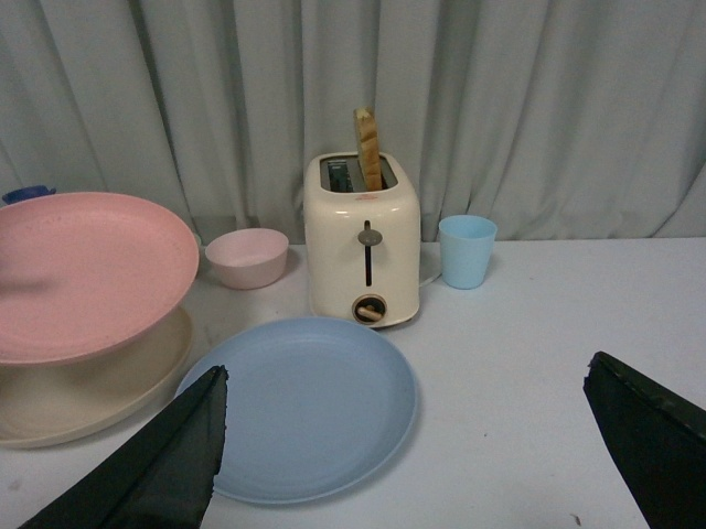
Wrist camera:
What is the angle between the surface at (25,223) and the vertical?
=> 37 degrees
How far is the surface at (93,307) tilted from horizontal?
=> 15 degrees
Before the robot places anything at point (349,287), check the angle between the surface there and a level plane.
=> 86 degrees
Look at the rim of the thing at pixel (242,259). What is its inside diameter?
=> 4.2 inches
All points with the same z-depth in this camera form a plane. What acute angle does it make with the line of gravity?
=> 30 degrees
